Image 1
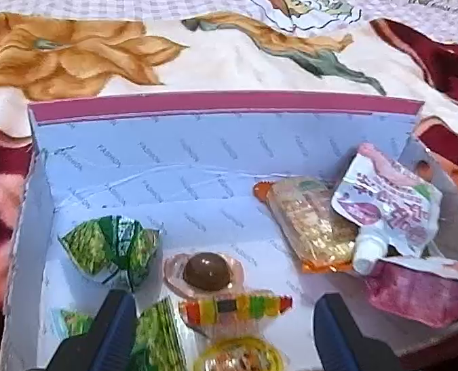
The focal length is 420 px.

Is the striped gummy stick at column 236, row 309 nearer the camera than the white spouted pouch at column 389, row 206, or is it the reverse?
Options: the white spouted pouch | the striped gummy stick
the striped gummy stick
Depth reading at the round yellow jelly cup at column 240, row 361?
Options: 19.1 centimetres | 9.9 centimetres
19.1 centimetres
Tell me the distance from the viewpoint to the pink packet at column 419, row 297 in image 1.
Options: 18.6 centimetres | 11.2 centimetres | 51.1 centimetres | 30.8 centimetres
18.6 centimetres
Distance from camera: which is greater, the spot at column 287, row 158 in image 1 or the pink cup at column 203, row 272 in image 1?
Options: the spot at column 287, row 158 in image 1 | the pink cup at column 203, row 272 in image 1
the spot at column 287, row 158 in image 1
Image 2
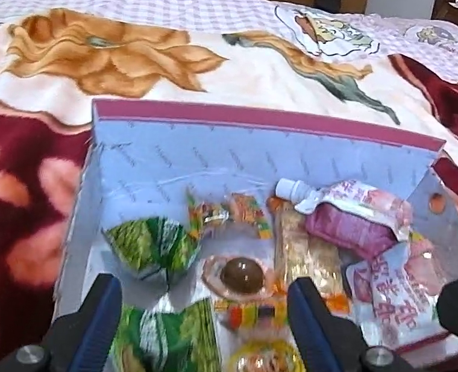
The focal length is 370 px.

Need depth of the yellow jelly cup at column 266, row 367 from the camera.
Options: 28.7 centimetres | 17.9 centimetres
17.9 centimetres
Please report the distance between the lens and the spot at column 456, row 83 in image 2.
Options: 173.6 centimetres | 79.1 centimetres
79.1 centimetres
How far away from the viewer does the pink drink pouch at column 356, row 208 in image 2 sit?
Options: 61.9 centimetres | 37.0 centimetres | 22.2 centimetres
22.2 centimetres
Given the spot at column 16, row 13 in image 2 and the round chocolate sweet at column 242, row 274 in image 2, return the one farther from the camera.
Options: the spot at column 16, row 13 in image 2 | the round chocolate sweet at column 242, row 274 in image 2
the spot at column 16, row 13 in image 2
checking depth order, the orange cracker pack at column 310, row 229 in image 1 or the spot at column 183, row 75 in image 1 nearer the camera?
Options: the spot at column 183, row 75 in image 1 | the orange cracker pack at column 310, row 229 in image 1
the orange cracker pack at column 310, row 229 in image 1
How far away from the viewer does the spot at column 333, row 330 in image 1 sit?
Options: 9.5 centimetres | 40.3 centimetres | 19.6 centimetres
9.5 centimetres
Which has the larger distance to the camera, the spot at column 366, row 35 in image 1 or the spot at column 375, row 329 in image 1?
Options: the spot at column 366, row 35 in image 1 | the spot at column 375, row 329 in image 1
the spot at column 366, row 35 in image 1
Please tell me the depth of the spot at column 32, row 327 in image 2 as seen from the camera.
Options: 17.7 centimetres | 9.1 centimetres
17.7 centimetres
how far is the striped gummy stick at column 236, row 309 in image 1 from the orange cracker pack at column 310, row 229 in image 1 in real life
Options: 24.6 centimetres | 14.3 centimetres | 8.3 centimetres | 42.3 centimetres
8.3 centimetres
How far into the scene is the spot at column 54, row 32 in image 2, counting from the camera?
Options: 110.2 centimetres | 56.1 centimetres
56.1 centimetres
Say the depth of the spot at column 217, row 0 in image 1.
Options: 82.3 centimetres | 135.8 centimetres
82.3 centimetres
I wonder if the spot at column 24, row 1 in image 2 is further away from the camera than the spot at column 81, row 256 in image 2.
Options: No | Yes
Yes
